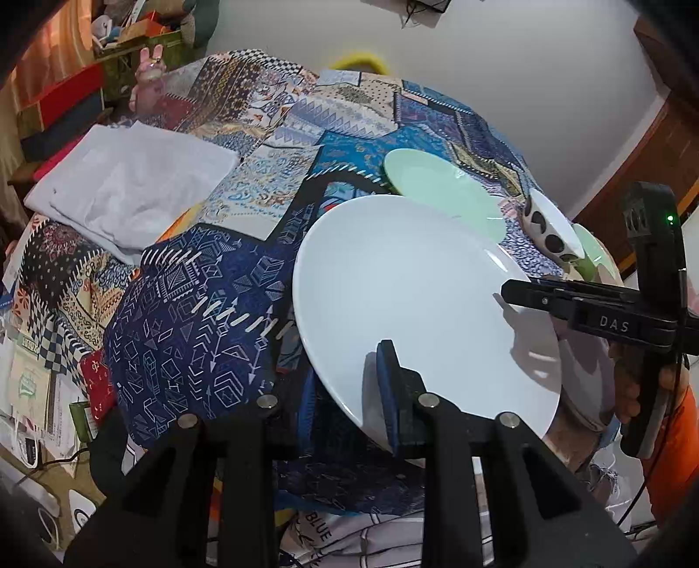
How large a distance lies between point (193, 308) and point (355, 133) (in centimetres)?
47.5

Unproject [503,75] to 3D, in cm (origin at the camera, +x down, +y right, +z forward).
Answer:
(-120.8, 89.7, 101.6)

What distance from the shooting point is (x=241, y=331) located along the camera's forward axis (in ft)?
0.498

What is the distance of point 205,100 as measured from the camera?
1.774 feet

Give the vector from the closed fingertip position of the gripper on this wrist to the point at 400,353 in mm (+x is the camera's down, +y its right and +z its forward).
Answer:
(2, 27, 4)

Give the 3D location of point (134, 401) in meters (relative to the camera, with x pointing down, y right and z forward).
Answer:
(0.089, -0.161, 0.137)

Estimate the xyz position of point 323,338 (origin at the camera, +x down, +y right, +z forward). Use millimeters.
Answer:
(24, -11, 114)

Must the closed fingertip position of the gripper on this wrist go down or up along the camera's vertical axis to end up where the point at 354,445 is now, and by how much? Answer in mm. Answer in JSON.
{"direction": "down", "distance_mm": 56}

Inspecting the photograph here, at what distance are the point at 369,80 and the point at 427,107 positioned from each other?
0.629 feet

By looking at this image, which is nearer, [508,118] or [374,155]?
[374,155]

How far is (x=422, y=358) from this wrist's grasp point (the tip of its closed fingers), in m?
0.041

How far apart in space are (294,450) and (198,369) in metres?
0.102

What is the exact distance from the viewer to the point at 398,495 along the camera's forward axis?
0.128 meters

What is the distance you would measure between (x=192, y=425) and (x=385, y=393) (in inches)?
2.59

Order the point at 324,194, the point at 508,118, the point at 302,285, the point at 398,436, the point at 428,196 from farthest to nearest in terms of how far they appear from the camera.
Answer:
the point at 508,118 → the point at 428,196 → the point at 324,194 → the point at 302,285 → the point at 398,436

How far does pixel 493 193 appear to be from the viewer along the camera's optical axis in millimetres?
367

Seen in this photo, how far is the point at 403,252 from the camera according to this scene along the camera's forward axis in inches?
6.74

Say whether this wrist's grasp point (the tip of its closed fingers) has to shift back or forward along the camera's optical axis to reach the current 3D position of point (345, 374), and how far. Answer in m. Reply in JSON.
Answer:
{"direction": "back", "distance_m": 0.022}

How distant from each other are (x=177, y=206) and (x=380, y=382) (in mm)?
426

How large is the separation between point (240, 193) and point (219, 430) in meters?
0.248

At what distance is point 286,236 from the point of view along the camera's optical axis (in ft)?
0.713

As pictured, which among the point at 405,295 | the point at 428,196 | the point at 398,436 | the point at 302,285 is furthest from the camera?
the point at 428,196

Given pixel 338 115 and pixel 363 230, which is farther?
pixel 338 115

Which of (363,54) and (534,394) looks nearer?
(534,394)

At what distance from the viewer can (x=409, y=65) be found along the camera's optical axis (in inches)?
42.59

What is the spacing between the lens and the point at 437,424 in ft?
0.215

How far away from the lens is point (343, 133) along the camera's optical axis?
476 mm
